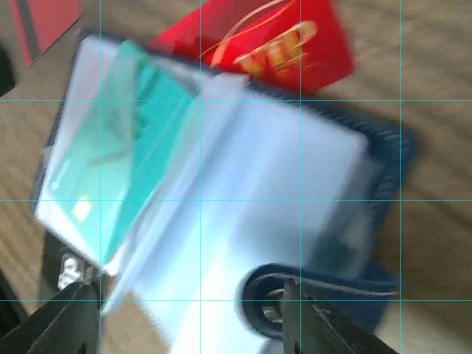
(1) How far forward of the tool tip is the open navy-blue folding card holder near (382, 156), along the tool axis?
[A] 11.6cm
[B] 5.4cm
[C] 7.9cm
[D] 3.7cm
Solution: [D] 3.7cm
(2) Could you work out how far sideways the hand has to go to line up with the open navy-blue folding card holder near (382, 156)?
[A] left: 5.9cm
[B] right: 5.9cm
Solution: [B] right: 5.9cm
